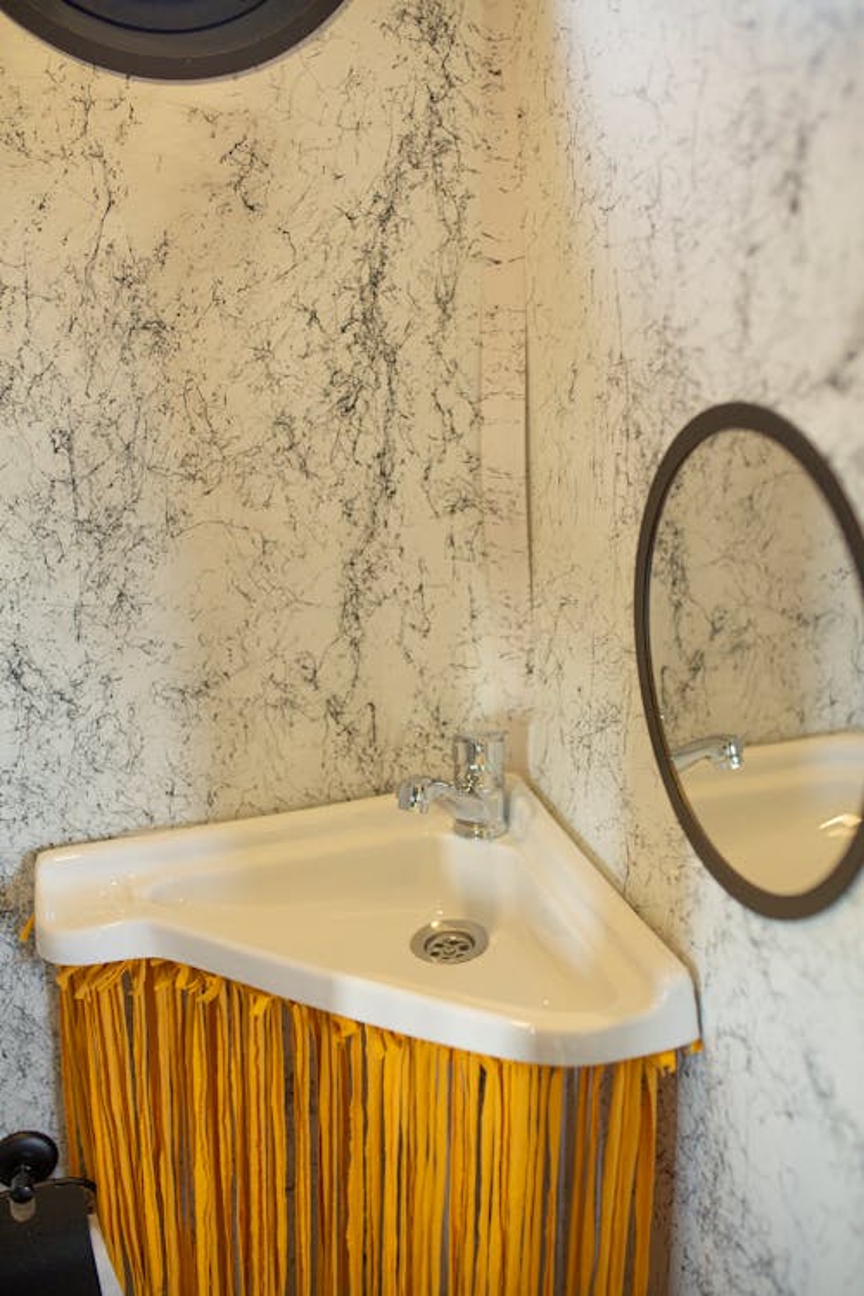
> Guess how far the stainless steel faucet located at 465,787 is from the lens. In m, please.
1.216 meters
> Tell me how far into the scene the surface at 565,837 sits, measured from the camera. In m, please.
1.182 meters
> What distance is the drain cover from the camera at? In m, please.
1.193 meters
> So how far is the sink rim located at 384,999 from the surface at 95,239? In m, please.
0.616 meters
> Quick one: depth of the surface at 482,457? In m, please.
1.243 meters
